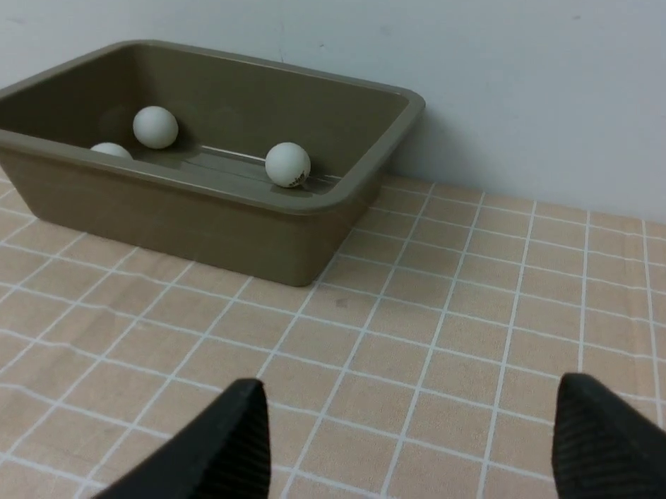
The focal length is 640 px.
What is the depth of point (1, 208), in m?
0.522
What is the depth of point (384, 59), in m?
0.567
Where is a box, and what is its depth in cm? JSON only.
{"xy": [185, 201], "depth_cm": 42.8}
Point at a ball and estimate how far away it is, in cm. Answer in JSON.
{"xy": [154, 120], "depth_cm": 59.9}
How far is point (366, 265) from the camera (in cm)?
49.5
